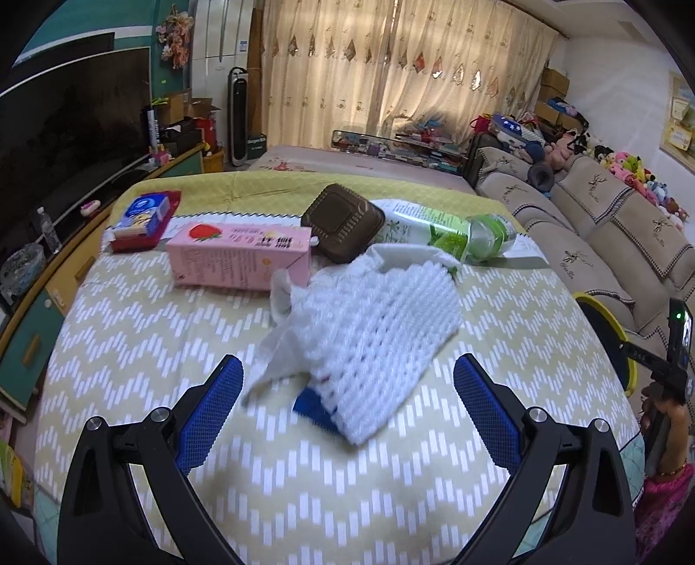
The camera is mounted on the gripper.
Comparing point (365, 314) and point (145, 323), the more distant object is point (145, 323).
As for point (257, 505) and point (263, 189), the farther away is point (263, 189).
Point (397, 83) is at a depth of 203.9cm.
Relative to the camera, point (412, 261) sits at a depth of 21.8cm.
